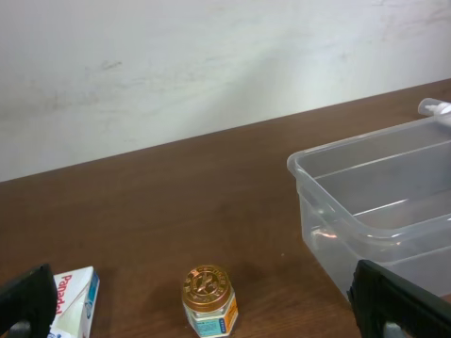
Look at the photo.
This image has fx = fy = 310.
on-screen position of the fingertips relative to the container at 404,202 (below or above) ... Below.
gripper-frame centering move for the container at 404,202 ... Right: 22.9 centimeters, then down: 11.7 centimeters.
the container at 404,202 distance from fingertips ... 34.5 centimeters.
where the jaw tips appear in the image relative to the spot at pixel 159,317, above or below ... Above.
